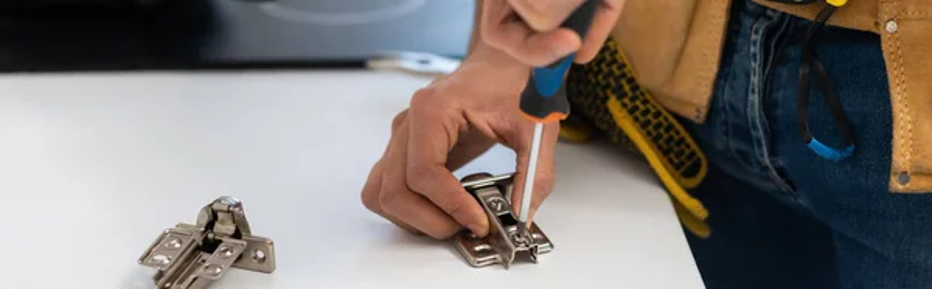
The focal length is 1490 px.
* **the metal screwdriver shaft at pixel (x=530, y=179) distance to camera (inches):** 41.8
* **proximity winner the spot at pixel (x=114, y=196) vs the spot at pixel (x=78, y=47):** spot at pixel (x=114, y=196)
* **camera range to the spot at pixel (x=578, y=8) (inches):** 35.1
* **the spot at pixel (x=674, y=19) z-depth (inches):** 45.8
